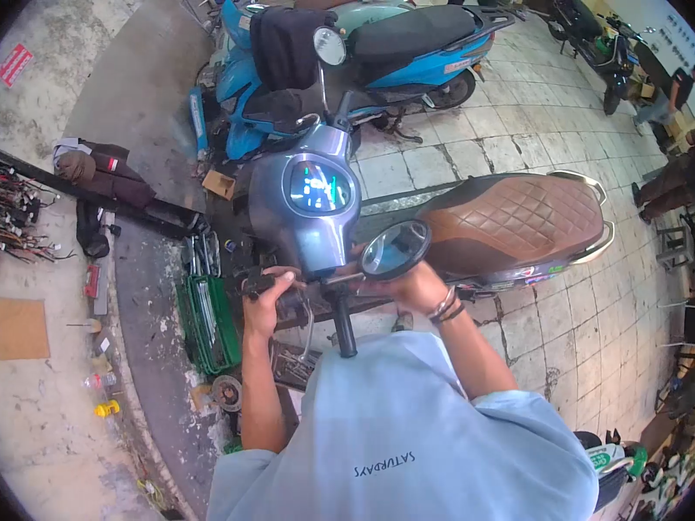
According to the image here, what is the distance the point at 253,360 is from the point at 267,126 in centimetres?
124.8

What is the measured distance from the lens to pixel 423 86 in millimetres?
1170

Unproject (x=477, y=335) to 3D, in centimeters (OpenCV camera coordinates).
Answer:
(20.4, 11.8, 37.3)

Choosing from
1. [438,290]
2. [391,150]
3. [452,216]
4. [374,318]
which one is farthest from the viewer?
[391,150]

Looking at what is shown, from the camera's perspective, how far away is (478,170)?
1.550 meters

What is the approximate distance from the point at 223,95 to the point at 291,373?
5.262 ft

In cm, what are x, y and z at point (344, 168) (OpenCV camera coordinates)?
(-0.6, -19.8, 55.2)

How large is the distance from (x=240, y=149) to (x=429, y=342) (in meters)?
1.471

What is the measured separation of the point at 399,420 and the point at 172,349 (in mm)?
1539

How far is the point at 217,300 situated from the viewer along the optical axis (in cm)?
141.5

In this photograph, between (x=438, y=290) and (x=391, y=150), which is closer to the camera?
(x=438, y=290)

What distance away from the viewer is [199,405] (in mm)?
1304

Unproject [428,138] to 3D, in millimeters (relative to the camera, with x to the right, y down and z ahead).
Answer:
(547, -827, 1627)

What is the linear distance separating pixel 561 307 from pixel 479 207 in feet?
4.228

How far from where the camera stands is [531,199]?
708mm

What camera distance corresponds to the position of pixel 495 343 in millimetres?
1414

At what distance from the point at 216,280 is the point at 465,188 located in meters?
1.355

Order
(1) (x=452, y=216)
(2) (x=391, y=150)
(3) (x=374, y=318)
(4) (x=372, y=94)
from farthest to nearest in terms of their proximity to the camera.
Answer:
(2) (x=391, y=150) > (3) (x=374, y=318) > (4) (x=372, y=94) > (1) (x=452, y=216)

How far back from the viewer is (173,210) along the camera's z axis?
150.6 centimetres

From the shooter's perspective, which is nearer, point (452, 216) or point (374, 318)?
point (452, 216)

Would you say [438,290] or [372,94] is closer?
[438,290]

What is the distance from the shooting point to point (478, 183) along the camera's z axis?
847 mm

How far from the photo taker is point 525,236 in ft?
2.326
